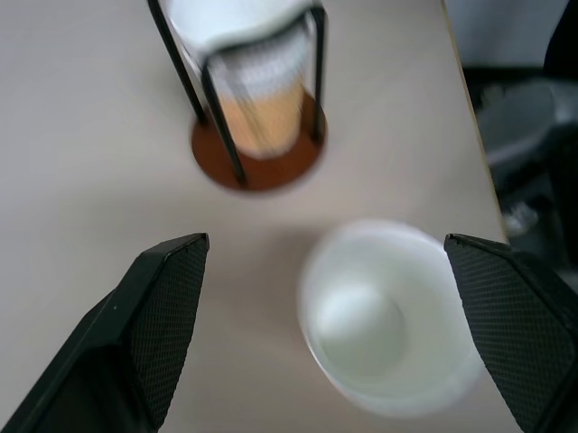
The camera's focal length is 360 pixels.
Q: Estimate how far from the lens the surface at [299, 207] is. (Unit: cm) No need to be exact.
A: Approximately 26 centimeters.
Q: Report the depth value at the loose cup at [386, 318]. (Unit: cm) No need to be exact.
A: 22 centimeters or so.
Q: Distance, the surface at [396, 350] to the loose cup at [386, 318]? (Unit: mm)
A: About 19 millimeters, straight-line.
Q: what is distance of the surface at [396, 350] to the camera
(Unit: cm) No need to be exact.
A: The depth is 21 centimeters.
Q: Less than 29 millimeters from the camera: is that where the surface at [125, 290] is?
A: No.
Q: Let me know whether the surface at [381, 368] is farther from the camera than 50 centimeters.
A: No.
